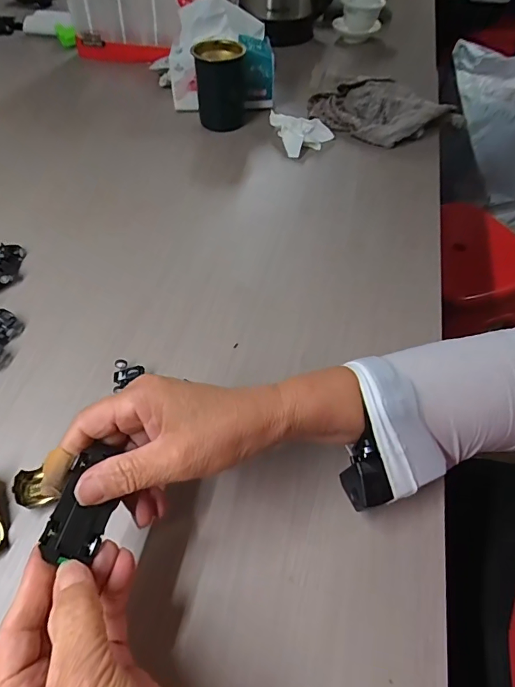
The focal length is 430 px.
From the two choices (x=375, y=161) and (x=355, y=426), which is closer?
(x=355, y=426)

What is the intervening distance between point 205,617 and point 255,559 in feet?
0.15

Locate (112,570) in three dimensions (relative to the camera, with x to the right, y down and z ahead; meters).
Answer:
(-0.080, 0.125, 0.235)

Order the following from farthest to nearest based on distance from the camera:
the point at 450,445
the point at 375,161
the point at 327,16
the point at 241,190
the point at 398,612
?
the point at 327,16
the point at 241,190
the point at 375,161
the point at 450,445
the point at 398,612

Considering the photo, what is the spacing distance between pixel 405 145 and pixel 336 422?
511 millimetres

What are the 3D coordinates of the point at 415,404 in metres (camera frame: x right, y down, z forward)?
(0.106, 0.042, 0.288)

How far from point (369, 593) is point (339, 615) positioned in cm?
2.5

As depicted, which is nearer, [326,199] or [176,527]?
[176,527]

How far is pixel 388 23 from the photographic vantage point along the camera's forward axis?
924 millimetres

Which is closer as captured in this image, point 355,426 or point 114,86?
point 355,426

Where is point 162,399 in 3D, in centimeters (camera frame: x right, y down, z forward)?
(-5.6, 3.3, 25.0)

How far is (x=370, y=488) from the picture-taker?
0.949 feet

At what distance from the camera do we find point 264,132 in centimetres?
64.4

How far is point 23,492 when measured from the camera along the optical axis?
306mm

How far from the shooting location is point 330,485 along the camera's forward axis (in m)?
0.32

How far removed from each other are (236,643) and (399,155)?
2.071ft

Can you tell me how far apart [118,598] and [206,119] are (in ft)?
2.18

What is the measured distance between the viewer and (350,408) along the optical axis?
0.28m

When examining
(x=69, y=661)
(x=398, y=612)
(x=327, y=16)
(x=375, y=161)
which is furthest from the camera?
(x=327, y=16)

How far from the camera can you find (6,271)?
448 millimetres

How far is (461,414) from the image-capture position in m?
0.30

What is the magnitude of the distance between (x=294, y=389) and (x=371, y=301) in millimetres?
654

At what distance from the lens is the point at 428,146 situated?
654 millimetres
